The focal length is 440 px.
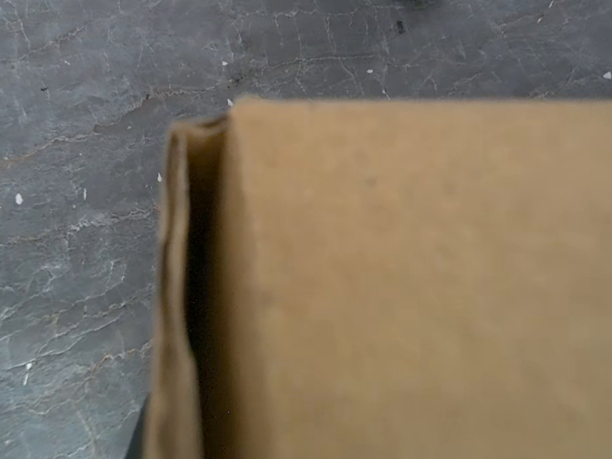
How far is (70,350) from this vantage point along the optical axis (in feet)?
0.64

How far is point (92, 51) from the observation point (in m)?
0.23

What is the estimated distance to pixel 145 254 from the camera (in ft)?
0.70

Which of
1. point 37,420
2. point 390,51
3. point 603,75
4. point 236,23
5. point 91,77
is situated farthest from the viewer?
point 603,75

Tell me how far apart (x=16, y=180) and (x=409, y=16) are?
0.25 m

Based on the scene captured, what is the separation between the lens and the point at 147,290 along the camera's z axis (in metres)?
0.21

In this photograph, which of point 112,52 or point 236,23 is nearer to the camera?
point 112,52

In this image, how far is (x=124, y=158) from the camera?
22.0 centimetres

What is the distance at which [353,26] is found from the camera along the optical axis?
279 mm

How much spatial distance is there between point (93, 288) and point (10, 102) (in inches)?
4.26

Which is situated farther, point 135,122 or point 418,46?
point 418,46

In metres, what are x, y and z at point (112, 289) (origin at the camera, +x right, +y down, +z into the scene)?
(-0.093, 0.028, 0.205)

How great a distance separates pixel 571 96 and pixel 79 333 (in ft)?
1.01

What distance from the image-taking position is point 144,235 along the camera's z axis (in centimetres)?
21.4

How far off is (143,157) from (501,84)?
217 millimetres

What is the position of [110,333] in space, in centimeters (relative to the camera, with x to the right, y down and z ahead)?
(-9.1, 4.6, 20.1)

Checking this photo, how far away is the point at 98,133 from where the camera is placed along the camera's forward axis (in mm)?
218

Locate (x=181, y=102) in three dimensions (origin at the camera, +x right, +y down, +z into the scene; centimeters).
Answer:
(-6.9, -6.6, 23.6)

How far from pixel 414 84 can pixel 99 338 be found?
22.0 cm

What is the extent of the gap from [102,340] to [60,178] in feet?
0.26

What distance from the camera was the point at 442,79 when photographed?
28.8cm

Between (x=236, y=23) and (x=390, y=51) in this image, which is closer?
(x=236, y=23)

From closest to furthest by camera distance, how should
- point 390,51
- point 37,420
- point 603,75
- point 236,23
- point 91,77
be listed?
1. point 37,420
2. point 91,77
3. point 236,23
4. point 390,51
5. point 603,75
